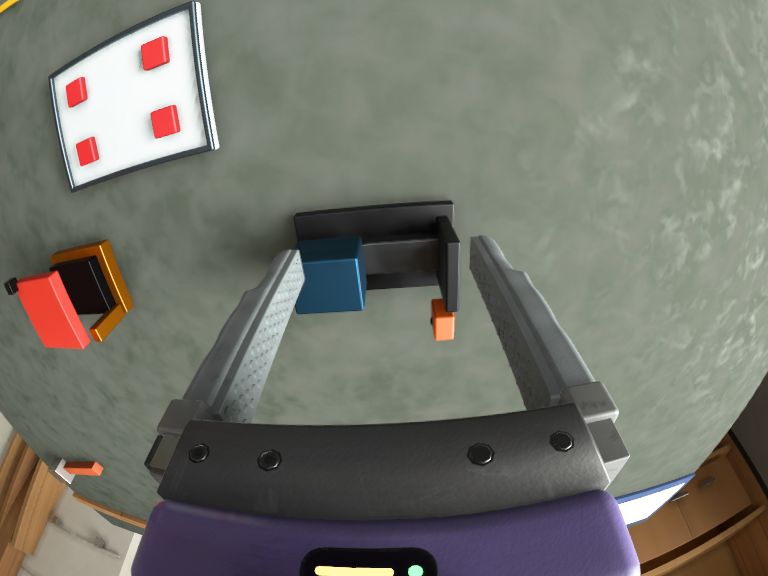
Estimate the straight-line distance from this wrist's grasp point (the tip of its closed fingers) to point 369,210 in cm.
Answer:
13.7

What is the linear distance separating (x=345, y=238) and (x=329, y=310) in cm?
6.0

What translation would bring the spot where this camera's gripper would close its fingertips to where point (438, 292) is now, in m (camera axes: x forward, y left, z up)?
(0.180, -0.054, -0.019)

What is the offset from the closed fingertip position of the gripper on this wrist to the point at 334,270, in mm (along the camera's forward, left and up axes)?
(88, 36, -2)

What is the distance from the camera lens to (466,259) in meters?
0.329

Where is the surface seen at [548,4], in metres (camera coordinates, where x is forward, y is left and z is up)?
(0.206, -0.138, 0.237)

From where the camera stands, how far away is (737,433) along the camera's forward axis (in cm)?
153.5

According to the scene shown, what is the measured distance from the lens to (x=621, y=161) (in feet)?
0.896

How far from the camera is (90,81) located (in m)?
0.220

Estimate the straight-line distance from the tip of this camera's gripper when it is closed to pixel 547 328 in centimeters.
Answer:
9.0

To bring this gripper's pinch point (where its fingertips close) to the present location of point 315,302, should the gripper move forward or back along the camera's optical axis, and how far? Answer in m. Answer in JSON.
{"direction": "forward", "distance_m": 0.102}

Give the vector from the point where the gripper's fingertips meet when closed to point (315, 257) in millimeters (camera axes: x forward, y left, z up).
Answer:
(90, 51, 8)

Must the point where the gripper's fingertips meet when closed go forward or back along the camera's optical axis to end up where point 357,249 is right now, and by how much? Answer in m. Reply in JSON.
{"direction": "forward", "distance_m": 0.096}

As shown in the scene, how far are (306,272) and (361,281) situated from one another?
0.042m

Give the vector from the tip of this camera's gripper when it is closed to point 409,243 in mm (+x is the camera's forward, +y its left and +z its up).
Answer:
(124, -21, 23)

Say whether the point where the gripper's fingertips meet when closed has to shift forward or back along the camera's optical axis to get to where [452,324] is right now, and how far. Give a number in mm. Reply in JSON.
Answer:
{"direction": "forward", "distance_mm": 108}

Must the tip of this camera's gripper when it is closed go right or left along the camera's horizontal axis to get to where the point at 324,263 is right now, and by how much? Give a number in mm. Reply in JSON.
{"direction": "left", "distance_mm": 43}

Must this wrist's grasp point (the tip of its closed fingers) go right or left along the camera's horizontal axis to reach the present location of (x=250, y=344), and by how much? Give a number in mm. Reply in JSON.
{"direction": "left", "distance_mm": 42}

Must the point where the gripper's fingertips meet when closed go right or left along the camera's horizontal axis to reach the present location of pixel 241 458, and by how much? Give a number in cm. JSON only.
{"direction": "left", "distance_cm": 2.7}

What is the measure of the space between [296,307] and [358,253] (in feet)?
0.215
